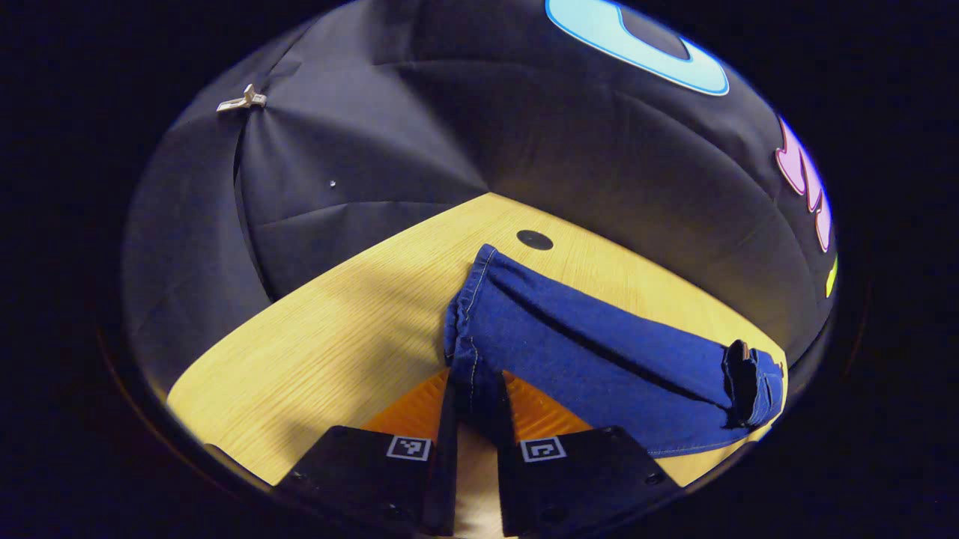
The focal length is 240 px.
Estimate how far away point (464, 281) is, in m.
0.218
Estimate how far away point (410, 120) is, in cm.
32.2
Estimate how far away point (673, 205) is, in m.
0.262
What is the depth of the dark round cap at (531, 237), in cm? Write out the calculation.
Real size ≈ 5.3 cm
Edges: (518, 231), (552, 248)
Apparent size = √((552 − 518)² + (248 − 231)²) = 38 px
Depth = focal length × real size ÷ apparent size = 240 × 5.3 ÷ 38 = 33.5 cm
